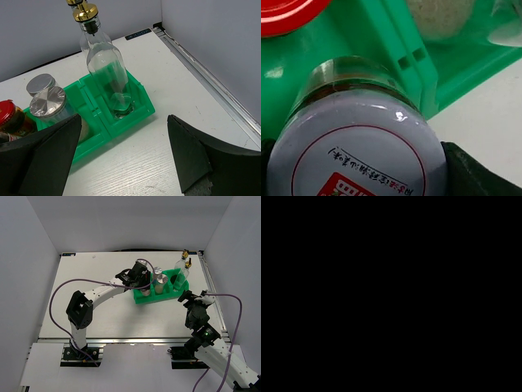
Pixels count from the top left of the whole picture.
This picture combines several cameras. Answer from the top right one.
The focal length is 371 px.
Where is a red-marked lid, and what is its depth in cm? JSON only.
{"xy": [356, 182], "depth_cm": 11.7}
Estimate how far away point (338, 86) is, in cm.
12.4
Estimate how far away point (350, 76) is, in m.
0.14
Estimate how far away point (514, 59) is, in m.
0.28
